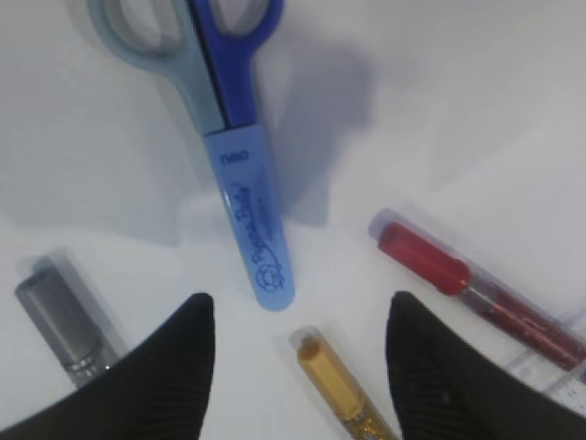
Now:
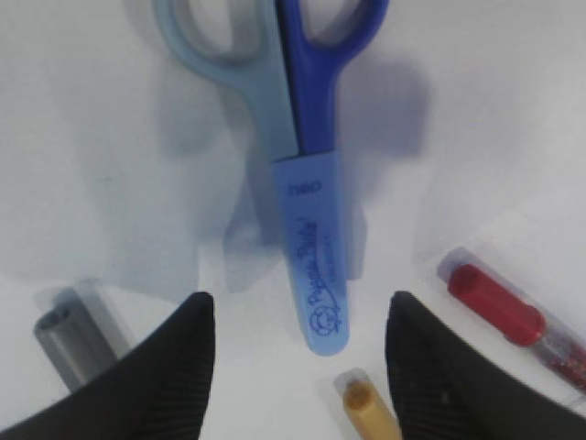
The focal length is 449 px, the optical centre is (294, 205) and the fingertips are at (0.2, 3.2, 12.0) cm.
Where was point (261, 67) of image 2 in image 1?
[185, 57]
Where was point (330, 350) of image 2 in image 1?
[278, 306]
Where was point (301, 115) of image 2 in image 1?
[223, 95]
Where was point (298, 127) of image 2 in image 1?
[222, 105]
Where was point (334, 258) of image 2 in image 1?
[270, 220]
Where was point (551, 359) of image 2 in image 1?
[480, 307]
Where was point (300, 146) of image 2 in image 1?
[226, 121]
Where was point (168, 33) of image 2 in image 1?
[103, 32]
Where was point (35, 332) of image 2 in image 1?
[15, 293]
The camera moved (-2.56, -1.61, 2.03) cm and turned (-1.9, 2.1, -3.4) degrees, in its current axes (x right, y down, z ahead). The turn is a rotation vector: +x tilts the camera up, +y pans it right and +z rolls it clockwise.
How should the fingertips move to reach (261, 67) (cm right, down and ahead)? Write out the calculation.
Same point in image 1: (185, 57)
Lens distortion: small
Without the rotation = (185, 57) rotated by (1.9, -2.1, 3.4) degrees = (176, 32)
Shift in x = 176 - 261 = -85 px
Pixels from centre = 176 - 294 = -118 px
Depth = (focal length * move right - pixels from centre * move ahead) / shift = (449 * (-2.56) - (-118) * 2.03) / (-85) = (-1149.44 - (-239.54)) / (-85) = -909.9 / (-85) = 10.7 cm
Right of the camera = (x - centre x) * depth / focal length = (261 - 294) * 10.7 / 449 = -0.8 cm
Down from the camera = (y - centre y) * depth / focal length = (67 - 205) * 10.7 / 449 = -3.3 cm
Offset = (right, down, depth) - fingertips = (-0.8, -3.3, 10.7) - (0.2, 3.2, 12.0) = (-1.0, -6.5, -1.3) cm
Would the fingertips close on that exact spot? no
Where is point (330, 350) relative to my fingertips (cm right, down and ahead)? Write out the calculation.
Same point in image 1: (278, 306)
Lens distortion: small
Without the rotation = (278, 306) rotated by (1.9, -2.1, 3.4) degrees = (256, 289)
Shift in x = 256 - 330 = -74 px
Pixels from centre = 256 - 294 = -38 px
Depth = (focal length * move right - pixels from centre * move ahead) / shift = (449 * (-2.56) - (-38) * 2.03) / (-74) = (-1149.44 - (-77.14)) / (-74) = -1072.3 / (-74) = 14.5 cm
Right of the camera = (x - centre x) * depth / focal length = (330 - 294) * 14.5 / 449 = 1.2 cm
Down from the camera = (y - centre y) * depth / focal length = (350 - 205) * 14.5 / 449 = 4.7 cm
Offset = (right, down, depth) - fingertips = (1.2, 4.7, 14.5) - (0.2, 3.2, 12.0) = (1.0, 1.5, 2.5) cm
Would the fingertips close on that exact spot? no
